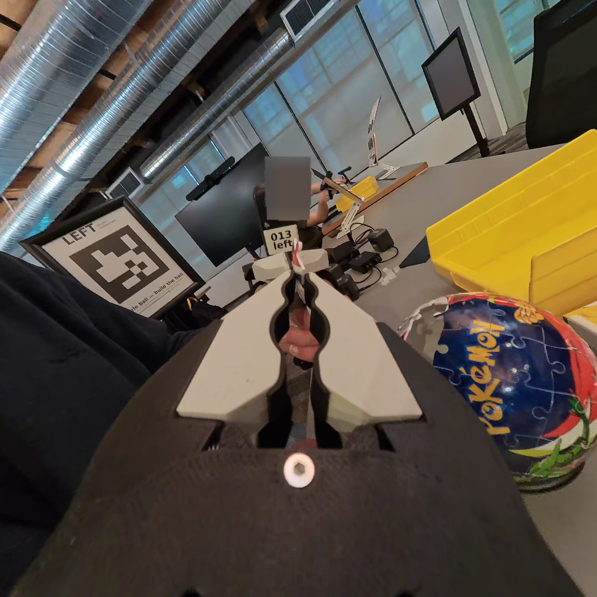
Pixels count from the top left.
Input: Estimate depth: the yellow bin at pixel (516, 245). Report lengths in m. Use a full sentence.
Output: Along the camera's viewing axis, the yellow bin at pixel (516, 245) is 0.40 m out.
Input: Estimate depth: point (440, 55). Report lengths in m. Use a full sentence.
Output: Along the camera's viewing axis, point (440, 55) is 1.27 m out.
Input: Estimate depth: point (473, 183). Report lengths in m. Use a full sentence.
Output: Along the camera's viewing axis, point (473, 183) is 0.81 m out.
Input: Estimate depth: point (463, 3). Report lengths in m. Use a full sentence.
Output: Along the camera's viewing axis, point (463, 3) is 3.32 m out.
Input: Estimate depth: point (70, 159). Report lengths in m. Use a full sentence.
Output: Along the camera's viewing axis, point (70, 159) is 2.87 m out.
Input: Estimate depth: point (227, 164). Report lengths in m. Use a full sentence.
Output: Along the camera's viewing axis, point (227, 164) is 3.28 m out.
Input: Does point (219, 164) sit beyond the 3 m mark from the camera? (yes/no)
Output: Yes.
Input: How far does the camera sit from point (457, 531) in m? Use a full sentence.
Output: Point (457, 531) sits 0.04 m from the camera.
